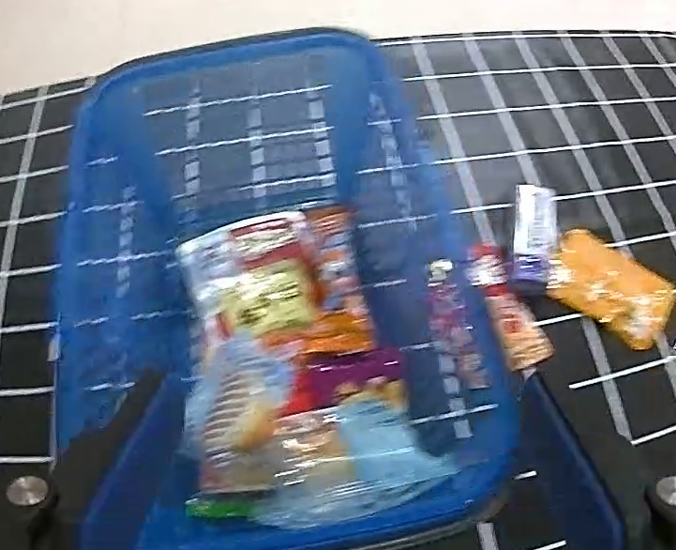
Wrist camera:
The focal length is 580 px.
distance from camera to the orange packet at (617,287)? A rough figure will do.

About 0.36 metres.

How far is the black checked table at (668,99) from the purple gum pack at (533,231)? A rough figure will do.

That's roughly 0.24 metres.

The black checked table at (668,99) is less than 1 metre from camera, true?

Yes

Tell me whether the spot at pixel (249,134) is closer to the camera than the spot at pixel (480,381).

No

